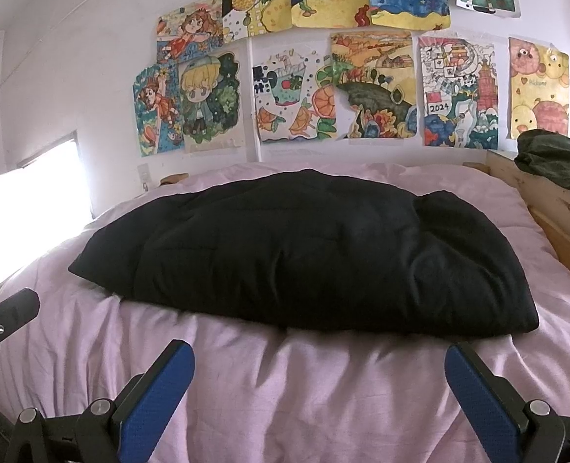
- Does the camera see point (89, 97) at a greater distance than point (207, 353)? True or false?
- True.
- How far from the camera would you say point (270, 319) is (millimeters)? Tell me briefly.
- Somewhere near 263mm.
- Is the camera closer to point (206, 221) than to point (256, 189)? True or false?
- True.
